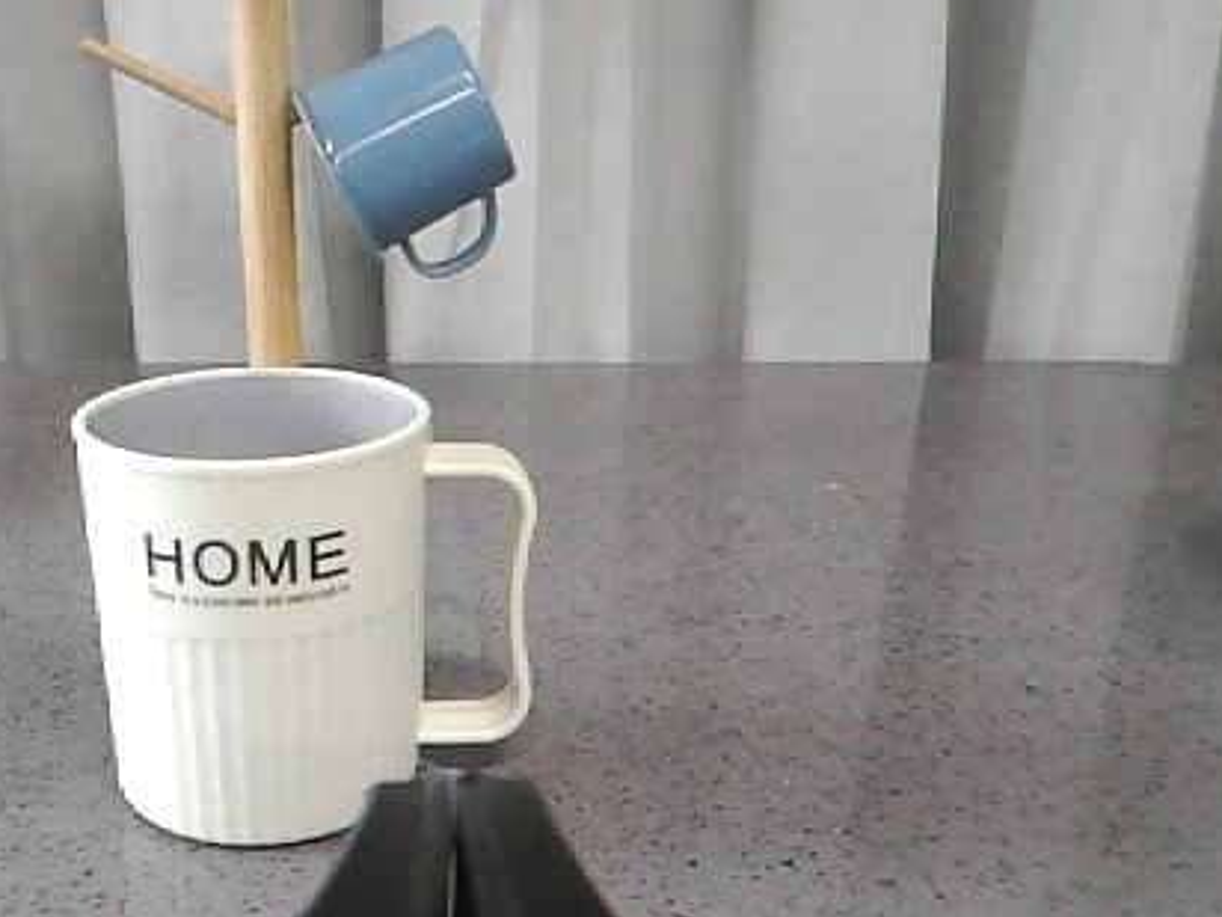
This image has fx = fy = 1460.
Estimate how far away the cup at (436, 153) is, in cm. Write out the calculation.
True size: about 6.7 cm
Edges: (345, 199), (499, 122)
Apparent size = sqrt((499 - 345)^2 + (199 - 122)^2) = 172 px
Depth = focal length * true size / apparent size = 1460 * 6.7 / 172 = 56.9 cm
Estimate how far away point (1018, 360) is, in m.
0.762
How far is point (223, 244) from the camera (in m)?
0.746
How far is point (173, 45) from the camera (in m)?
0.711
